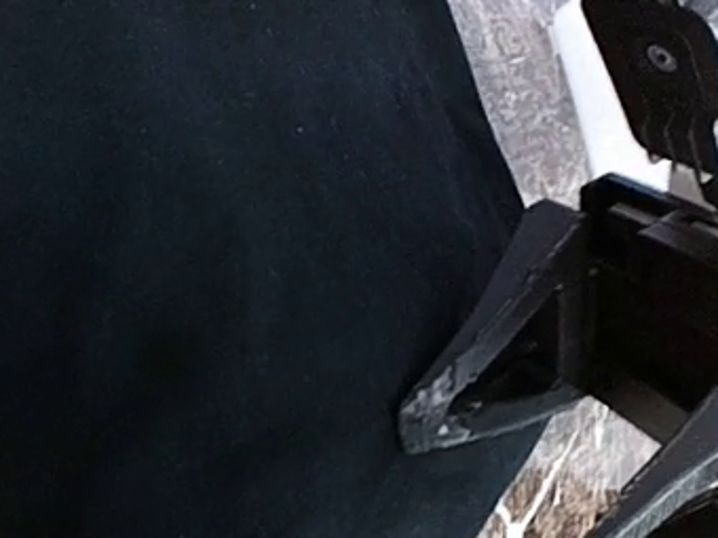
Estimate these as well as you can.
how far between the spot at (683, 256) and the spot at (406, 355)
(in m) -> Approximately 0.083 meters
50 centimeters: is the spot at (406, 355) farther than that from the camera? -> No
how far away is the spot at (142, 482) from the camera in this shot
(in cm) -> Approximately 12.8 centimeters
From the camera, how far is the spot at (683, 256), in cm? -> Approximately 17.7 centimeters
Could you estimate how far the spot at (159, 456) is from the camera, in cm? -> Approximately 13.3 centimeters
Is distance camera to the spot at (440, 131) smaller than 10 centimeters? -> No
